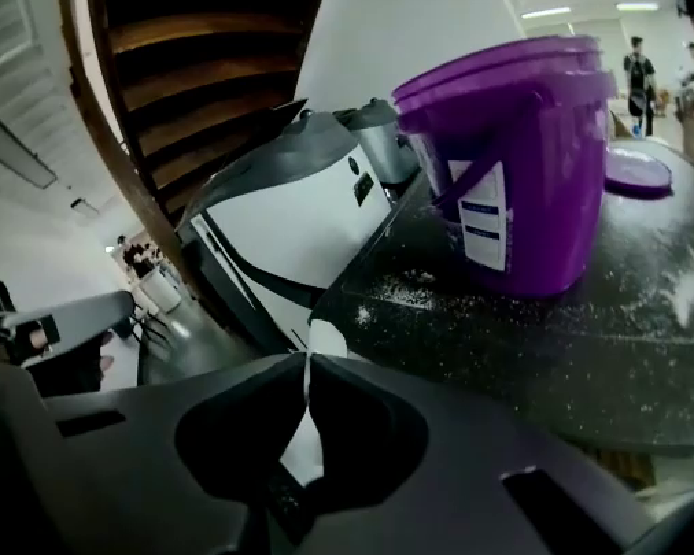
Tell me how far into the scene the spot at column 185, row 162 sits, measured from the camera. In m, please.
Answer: The camera sees the spot at column 185, row 162 at a depth of 0.955 meters.
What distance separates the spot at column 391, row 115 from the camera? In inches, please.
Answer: The z-distance from the camera to the spot at column 391, row 115 is 35.0 inches.
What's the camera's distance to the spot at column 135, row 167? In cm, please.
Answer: The estimated depth of the spot at column 135, row 167 from the camera is 72.2 centimeters.
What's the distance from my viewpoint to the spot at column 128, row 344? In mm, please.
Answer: The range from the camera to the spot at column 128, row 344 is 1787 millimeters.
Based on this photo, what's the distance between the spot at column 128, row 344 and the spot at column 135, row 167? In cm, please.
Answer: distance from the spot at column 128, row 344 to the spot at column 135, row 167 is roughly 249.6 centimeters
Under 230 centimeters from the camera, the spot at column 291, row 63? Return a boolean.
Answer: true
